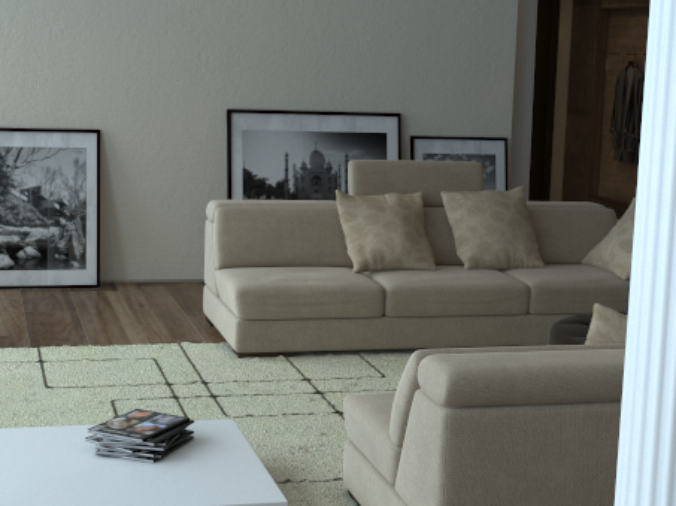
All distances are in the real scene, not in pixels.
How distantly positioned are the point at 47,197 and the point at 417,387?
191 inches

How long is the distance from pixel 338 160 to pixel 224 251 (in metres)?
1.94

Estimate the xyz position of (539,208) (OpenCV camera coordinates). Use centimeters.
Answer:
(116, -26, 761)

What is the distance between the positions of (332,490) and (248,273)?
2.28 meters

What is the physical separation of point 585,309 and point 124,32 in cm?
341

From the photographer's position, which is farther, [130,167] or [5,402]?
[130,167]

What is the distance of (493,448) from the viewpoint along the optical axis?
3717 millimetres

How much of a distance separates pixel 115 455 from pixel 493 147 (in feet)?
17.0

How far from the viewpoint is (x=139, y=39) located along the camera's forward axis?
8359 mm

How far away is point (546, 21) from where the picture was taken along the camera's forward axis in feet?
40.3

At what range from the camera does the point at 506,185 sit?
9094mm

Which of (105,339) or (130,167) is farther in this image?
(130,167)

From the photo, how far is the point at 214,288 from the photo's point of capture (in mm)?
7138

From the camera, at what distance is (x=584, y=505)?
3822 mm

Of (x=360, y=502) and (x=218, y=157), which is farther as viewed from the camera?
(x=218, y=157)

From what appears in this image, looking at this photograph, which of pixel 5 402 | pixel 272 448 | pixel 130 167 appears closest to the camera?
pixel 272 448

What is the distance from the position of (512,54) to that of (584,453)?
5.61 m

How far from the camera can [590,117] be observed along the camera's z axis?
1191 centimetres

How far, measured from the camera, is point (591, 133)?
11898 millimetres

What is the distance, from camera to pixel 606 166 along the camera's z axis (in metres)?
11.8

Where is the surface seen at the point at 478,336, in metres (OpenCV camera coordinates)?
(0.73, 0.43, 6.89)

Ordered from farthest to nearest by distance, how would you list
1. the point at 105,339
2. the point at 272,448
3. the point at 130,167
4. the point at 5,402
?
the point at 130,167 → the point at 105,339 → the point at 5,402 → the point at 272,448

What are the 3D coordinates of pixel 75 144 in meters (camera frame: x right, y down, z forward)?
(-1.66, -0.69, 8.33)
